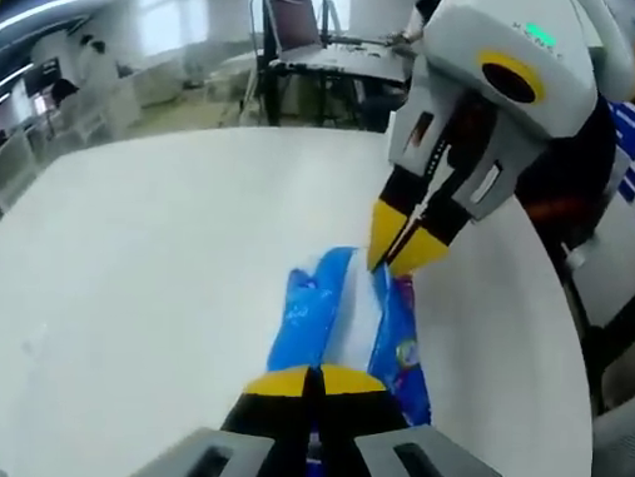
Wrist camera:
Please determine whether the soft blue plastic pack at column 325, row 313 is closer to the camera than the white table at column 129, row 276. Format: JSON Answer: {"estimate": true}
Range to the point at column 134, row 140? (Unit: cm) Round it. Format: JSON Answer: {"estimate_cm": 48}
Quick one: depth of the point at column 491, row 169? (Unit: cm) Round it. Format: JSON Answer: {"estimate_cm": 11}
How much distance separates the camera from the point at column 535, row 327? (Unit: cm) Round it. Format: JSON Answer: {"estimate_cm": 18}
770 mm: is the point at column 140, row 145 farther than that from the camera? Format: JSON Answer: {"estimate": false}
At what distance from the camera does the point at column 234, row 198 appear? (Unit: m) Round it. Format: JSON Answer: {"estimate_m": 0.30}
